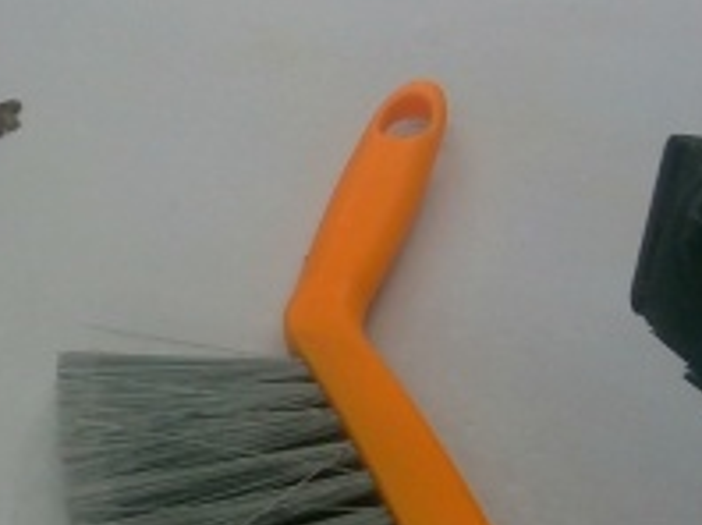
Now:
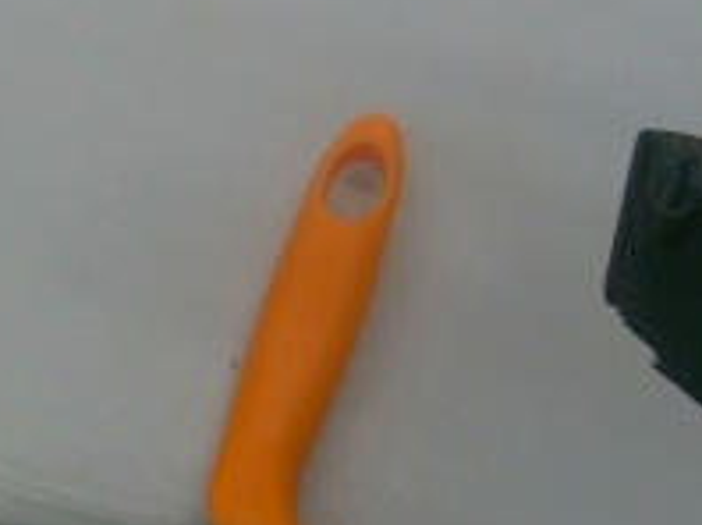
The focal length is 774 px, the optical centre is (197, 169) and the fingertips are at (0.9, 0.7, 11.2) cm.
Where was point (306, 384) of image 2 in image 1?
[371, 240]
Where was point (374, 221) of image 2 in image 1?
[423, 132]
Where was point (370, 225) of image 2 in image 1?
[422, 141]
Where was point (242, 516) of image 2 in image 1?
[318, 320]
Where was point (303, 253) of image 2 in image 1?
[363, 155]
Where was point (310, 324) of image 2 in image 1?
[371, 199]
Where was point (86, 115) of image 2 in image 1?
[177, 105]
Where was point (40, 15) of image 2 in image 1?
[141, 48]
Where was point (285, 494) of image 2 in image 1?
[356, 311]
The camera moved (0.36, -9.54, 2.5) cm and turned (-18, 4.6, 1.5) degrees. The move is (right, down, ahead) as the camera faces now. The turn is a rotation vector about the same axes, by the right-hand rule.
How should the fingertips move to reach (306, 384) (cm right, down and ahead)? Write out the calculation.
Match in image 1: (371, 240)
Lens distortion: small
Without the rotation = (371, 240) rotated by (18, -4.6, -1.5) degrees = (308, -9)
Shift in y = -9 − 384 = -393 px
Pixels from centre = -9 − 169 = -178 px
Depth = (focal length × move down − pixels from centre × move ahead) / shift = (774 × (-9.54) − (-178) × 2.5) / (-393) = (-7383.96 − (-445)) / (-393) = -6938.96 / (-393) = 17.7 cm
Right of the camera = (x − centre x) × depth / focal length = (306 − 197) × 17.7 / 774 = 2.5 cm
Down from the camera = (y − centre y) × depth / focal length = (384 − 169) × 17.7 / 774 = 4.9 cm
From the fingertips = (right, down, depth) − fingertips = (2.5, 4.9, 17.7) − (0.9, 0.7, 11.2) = (1.6, 4.2, 6.5) cm
Would the fingertips close on that exact spot? no
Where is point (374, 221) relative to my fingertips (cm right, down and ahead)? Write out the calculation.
Match in image 1: (423, 132)
Lens distortion: small
Without the rotation = (423, 132) rotated by (18, -4.6, -1.5) degrees = (365, -126)
Shift in y = -126 − 221 = -347 px
Pixels from centre = -126 − 169 = -295 px
Depth = (focal length × move down − pixels from centre × move ahead) / shift = (774 × (-9.54) − (-295) × 2.5) / (-347) = (-7383.96 − (-737.5)) / (-347) = -6646.46 / (-347) = 19.2 cm
Right of the camera = (x − centre x) × depth / focal length = (374 − 197) × 19.2 / 774 = 4.4 cm
Down from the camera = (y − centre y) × depth / focal length = (221 − 169) × 19.2 / 774 = 1.3 cm
From the fingertips = (right, down, depth) − fingertips = (4.4, 1.3, 19.2) − (0.9, 0.7, 11.2) = (3.5, 0.6, 8.0) cm
Would the fingertips close on that exact spot? no
